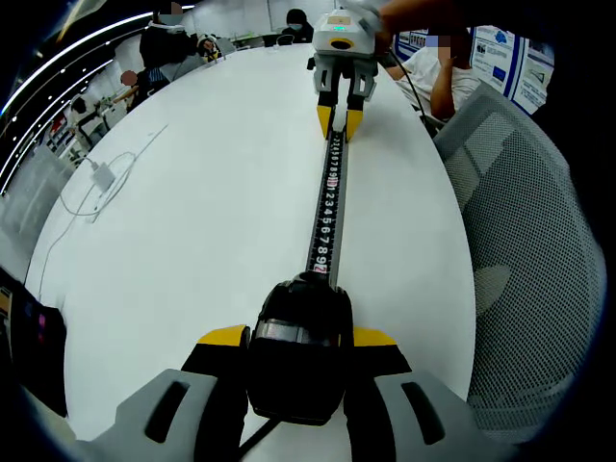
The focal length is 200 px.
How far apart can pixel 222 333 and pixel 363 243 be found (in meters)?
0.147

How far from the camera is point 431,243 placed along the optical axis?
0.607ft

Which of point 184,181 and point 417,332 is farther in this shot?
point 184,181

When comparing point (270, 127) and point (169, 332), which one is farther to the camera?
point (270, 127)

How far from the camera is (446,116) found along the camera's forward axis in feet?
2.008

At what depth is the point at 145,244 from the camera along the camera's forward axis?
0.658ft

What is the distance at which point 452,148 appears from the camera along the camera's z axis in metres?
0.240

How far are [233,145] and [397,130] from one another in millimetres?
275

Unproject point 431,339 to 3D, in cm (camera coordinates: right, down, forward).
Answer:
(11.7, 9.5, 13.9)

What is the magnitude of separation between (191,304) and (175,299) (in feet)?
0.067

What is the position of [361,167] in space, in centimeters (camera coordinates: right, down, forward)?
(7.5, -8.5, 24.2)

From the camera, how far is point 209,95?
0.458 m

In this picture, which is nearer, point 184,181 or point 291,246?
point 291,246

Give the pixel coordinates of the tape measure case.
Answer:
(301, 351)

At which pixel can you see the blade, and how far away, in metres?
(326, 217), 0.199 metres

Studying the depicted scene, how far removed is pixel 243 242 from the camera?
0.196 metres

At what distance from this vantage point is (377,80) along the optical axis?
0.453m

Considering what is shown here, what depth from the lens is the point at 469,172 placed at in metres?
0.206

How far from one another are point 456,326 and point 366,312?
100mm

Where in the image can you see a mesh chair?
[519,242]
